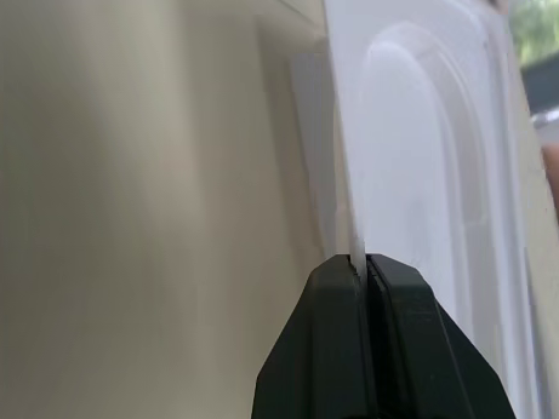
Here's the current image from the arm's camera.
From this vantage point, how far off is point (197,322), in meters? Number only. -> 0.150
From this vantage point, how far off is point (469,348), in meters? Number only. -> 0.066
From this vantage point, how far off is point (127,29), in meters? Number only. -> 0.161
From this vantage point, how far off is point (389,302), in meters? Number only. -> 0.072
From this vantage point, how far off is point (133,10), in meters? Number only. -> 0.165
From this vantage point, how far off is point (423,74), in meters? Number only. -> 0.172
